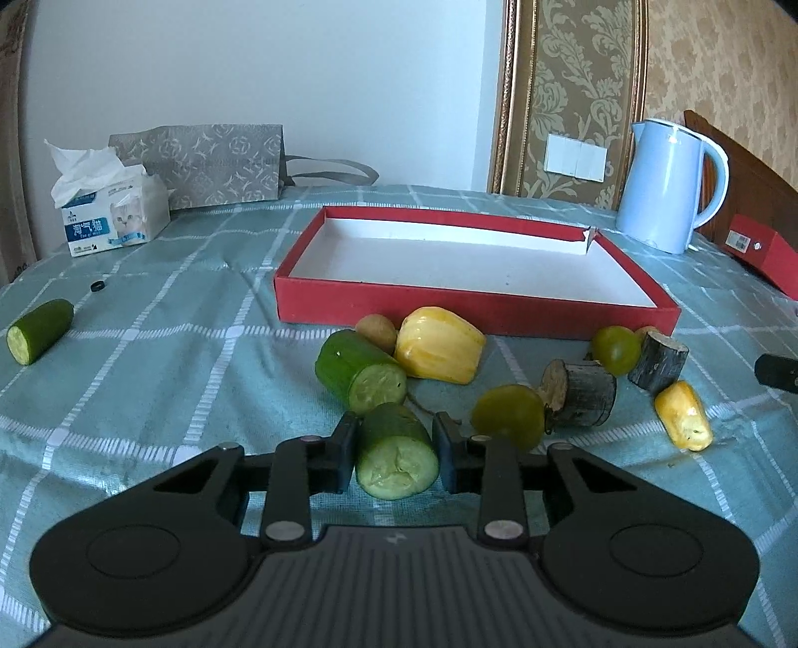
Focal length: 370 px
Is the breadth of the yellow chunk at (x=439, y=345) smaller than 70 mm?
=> Yep
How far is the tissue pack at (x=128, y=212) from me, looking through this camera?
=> 348 mm
